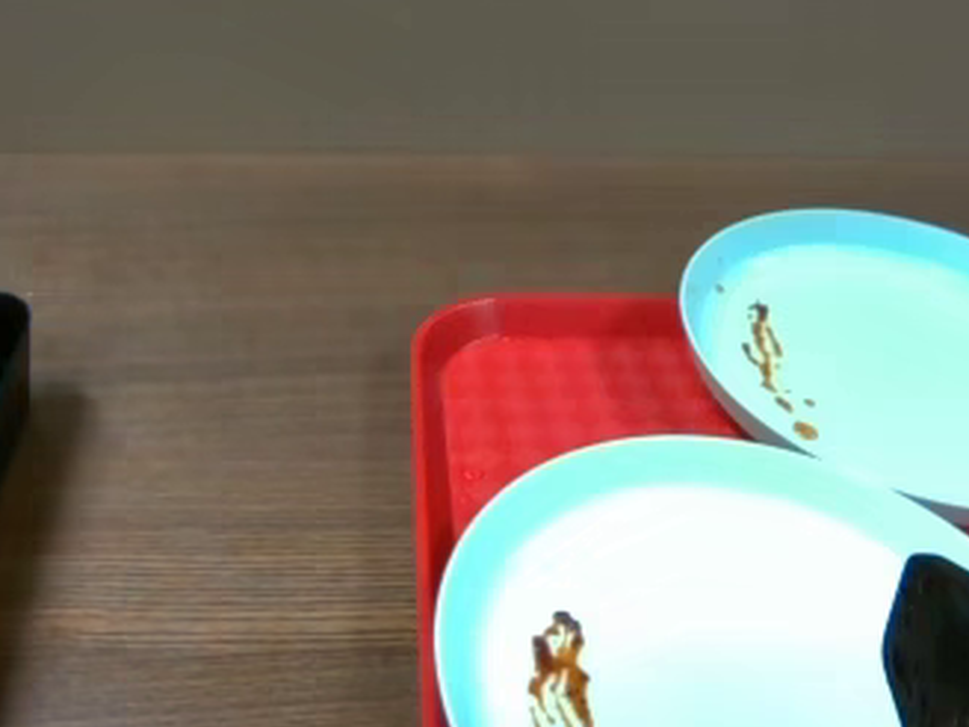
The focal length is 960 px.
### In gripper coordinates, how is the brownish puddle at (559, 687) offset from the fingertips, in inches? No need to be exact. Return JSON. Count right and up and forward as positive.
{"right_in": 2, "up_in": -6, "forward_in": 5}

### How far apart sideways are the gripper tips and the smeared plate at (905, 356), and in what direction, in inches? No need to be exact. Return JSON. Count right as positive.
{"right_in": 8}

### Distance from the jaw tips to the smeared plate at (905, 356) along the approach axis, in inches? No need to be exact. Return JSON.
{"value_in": 11}

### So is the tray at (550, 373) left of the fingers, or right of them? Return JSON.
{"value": "right"}

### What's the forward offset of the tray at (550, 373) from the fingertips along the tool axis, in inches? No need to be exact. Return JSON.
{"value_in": 11}

